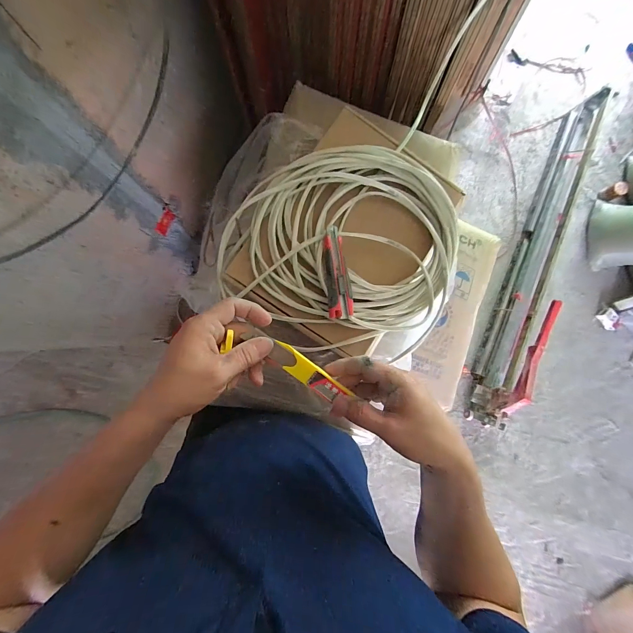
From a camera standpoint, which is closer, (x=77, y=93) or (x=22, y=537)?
(x=22, y=537)

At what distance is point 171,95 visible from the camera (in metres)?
0.743

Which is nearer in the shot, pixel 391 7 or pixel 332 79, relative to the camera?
pixel 391 7

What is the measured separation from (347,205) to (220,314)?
0.301 m

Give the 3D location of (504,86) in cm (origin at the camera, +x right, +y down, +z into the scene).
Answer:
(100.2, -122.6, 157.8)

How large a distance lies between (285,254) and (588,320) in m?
1.866

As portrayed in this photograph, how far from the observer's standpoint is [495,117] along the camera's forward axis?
156.2cm

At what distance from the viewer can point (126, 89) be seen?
0.613m

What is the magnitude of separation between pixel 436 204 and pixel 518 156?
153.3cm

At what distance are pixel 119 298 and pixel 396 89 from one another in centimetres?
86.1

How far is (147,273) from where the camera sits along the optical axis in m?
0.907

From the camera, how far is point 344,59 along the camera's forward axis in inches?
24.79

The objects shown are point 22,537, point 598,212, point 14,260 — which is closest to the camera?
point 22,537

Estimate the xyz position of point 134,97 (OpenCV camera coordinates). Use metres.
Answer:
(-0.392, -0.472, 0.638)

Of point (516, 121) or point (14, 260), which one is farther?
point (516, 121)

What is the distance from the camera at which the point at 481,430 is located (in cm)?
148.7

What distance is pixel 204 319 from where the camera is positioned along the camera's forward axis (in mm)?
280

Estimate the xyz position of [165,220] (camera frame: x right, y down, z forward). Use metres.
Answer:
(-0.471, -0.299, 0.922)

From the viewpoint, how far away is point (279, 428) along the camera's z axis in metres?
0.439

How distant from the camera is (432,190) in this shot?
0.465 metres

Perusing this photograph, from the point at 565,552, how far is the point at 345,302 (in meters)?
1.885

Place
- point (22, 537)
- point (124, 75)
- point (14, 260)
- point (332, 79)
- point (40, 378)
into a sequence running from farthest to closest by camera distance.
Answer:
1. point (40, 378)
2. point (332, 79)
3. point (124, 75)
4. point (14, 260)
5. point (22, 537)

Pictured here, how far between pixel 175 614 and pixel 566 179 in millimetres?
2057
